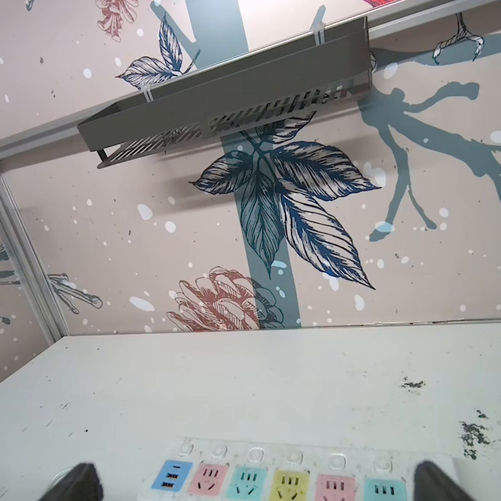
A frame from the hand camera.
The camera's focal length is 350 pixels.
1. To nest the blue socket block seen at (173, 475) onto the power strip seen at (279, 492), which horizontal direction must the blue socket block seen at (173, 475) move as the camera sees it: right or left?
Right.
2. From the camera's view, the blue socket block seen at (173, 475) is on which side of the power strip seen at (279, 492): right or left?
Left.
